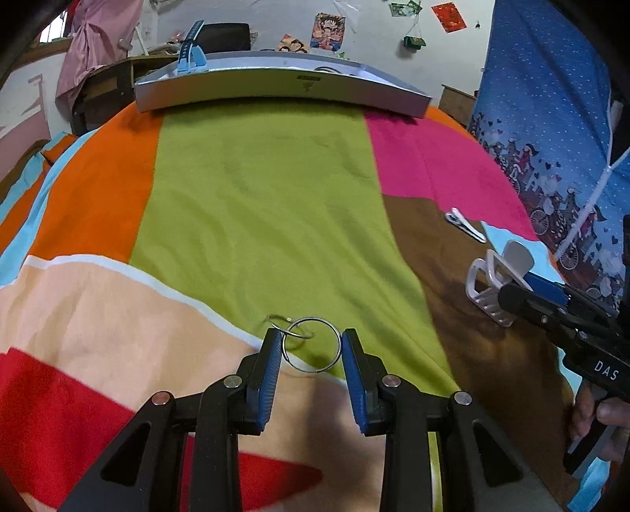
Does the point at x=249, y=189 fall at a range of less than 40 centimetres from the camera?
yes
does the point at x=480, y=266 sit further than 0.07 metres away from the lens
yes
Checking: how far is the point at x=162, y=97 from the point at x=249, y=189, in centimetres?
about 14.3 centimetres
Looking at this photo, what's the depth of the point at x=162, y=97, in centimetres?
about 15.6 centimetres
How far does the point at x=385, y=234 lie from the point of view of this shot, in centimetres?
about 19.4 centimetres
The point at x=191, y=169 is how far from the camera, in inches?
about 7.2 inches
